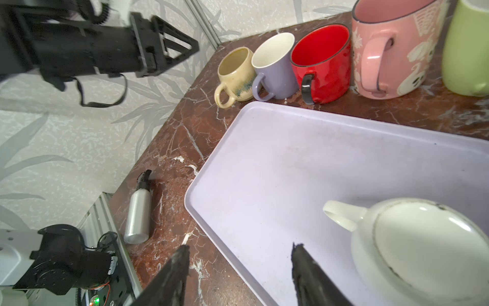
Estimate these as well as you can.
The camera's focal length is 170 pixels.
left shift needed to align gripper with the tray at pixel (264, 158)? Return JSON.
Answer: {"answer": false}
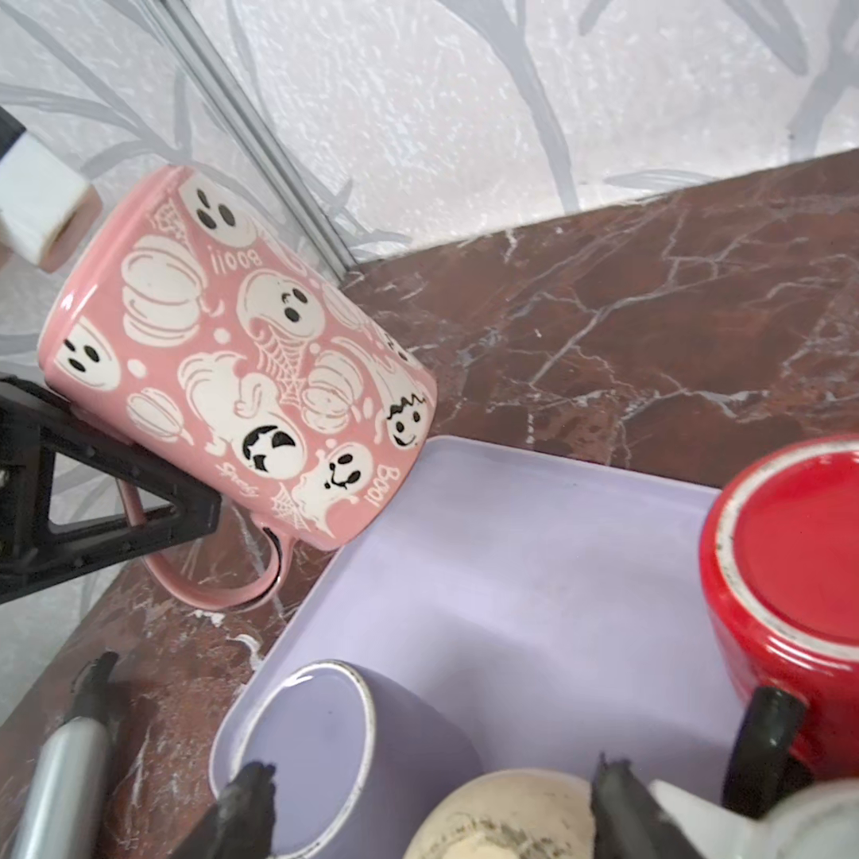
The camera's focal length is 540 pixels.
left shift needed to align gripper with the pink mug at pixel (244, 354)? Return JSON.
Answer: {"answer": true}
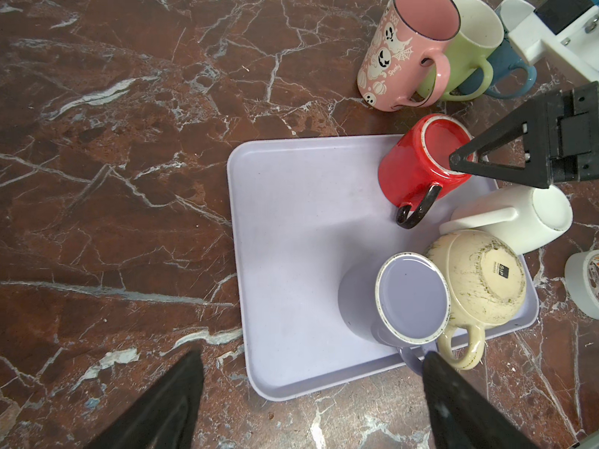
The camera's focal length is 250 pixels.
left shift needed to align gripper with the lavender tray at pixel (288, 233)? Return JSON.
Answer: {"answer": true}
